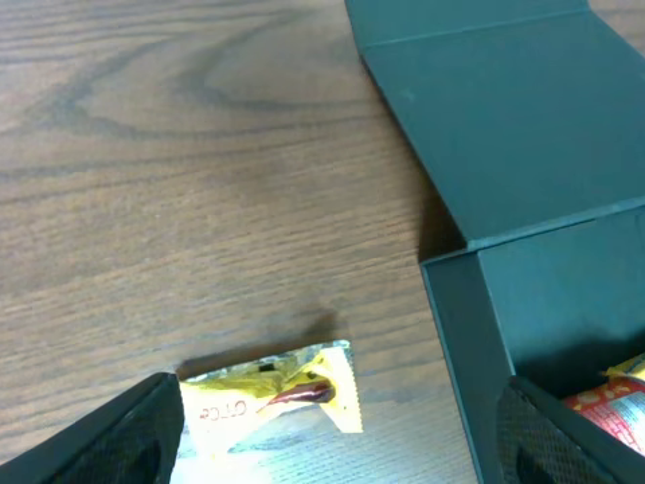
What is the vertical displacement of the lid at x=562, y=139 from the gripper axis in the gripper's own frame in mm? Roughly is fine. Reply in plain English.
Target offset 11 mm up.
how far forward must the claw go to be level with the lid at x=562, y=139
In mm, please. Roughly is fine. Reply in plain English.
200 mm ahead.
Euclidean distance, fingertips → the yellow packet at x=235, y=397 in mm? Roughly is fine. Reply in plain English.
171 mm away.
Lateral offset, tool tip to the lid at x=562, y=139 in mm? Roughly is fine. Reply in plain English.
Should be 141 mm right.
